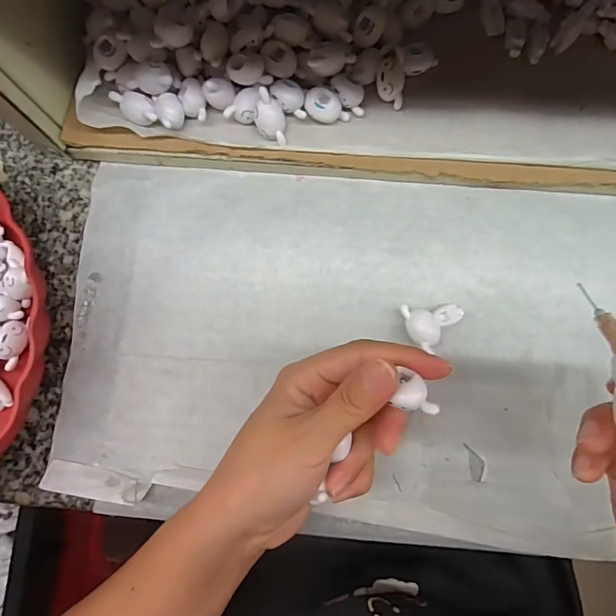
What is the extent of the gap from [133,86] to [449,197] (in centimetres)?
21.2

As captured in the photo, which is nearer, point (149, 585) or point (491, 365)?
point (149, 585)

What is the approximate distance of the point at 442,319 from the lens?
25.8 centimetres

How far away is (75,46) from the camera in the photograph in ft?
0.909

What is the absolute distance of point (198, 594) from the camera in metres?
0.208

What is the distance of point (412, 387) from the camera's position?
0.186 m

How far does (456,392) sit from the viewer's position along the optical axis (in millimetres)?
260

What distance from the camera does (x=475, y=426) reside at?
254 millimetres

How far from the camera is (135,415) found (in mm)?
265

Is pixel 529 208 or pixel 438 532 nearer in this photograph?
pixel 438 532

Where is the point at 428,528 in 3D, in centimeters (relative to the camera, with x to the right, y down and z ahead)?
(6.9, 12.6, 24.8)

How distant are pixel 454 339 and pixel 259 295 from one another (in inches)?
4.86

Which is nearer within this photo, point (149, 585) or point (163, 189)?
point (149, 585)

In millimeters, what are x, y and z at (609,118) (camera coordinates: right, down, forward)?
(190, -120, 274)

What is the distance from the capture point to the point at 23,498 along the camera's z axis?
0.263 meters

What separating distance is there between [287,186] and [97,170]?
5.21 inches

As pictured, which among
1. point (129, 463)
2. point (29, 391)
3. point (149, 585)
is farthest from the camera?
point (129, 463)

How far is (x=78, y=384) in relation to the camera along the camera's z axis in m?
0.271

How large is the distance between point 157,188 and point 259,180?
0.227ft

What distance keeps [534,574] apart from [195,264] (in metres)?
0.329

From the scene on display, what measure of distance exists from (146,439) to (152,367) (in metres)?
0.043

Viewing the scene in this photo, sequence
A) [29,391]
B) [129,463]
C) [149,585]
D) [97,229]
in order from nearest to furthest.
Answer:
[149,585]
[29,391]
[129,463]
[97,229]

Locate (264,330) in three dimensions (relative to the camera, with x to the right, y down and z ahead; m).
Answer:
(-0.028, 0.014, 0.271)
